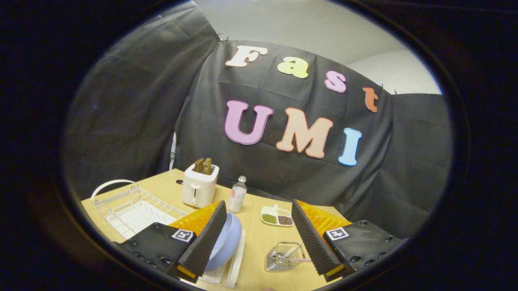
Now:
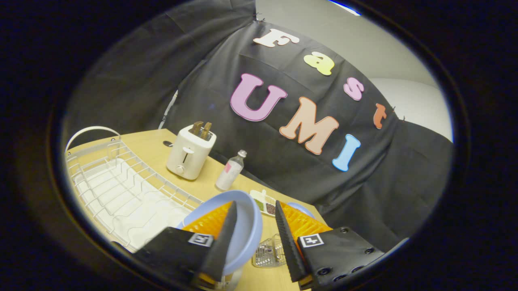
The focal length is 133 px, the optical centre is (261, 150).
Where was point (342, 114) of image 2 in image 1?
[333, 111]
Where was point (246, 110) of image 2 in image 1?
[241, 136]
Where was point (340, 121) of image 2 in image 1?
[333, 119]
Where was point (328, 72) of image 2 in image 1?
[305, 74]
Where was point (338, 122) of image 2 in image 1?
[331, 120]
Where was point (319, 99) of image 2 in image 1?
[305, 104]
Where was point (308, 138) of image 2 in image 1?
[306, 145]
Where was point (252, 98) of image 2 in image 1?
[243, 122]
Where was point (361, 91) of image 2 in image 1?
[344, 81]
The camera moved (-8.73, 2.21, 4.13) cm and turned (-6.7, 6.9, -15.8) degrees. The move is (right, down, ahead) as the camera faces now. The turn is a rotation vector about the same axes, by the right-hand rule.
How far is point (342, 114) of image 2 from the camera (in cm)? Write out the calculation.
Match in image 1: (333, 111)
Lens distortion: too large to triangulate
Depth: about 75.7 cm
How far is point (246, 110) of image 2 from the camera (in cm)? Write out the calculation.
Match in image 1: (241, 136)
Lens distortion: too large to triangulate
Depth: about 74.1 cm
